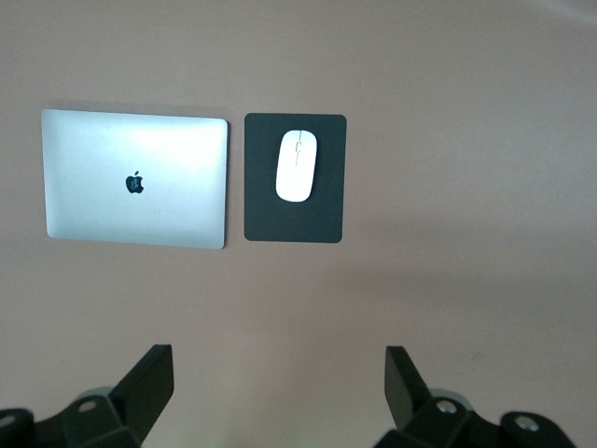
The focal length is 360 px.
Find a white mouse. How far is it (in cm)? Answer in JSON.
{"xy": [297, 167], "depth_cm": 57.0}
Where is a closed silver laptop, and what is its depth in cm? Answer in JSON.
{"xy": [94, 187], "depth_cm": 59.8}
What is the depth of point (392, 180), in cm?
59.2
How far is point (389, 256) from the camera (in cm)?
61.2
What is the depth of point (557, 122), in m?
0.573
